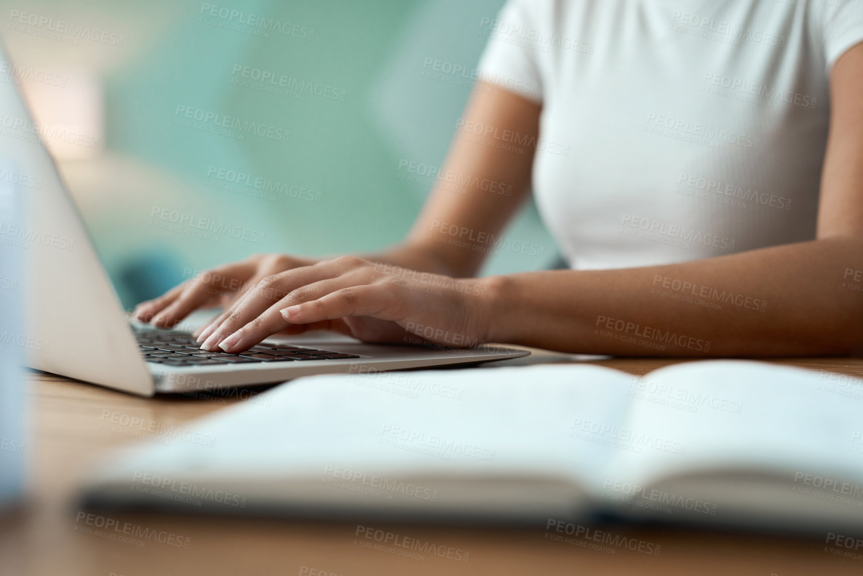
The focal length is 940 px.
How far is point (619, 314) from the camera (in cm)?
54.8
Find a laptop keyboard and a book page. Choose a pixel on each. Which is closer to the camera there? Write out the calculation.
Laptop keyboard: at (195, 356), depth ≈ 41.8 cm
Book page: at (403, 442), depth ≈ 27.4 cm
Comparison: 27.4 < 41.8
Closer to the camera: book page
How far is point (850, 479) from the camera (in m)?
0.258
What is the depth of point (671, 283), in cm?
55.6
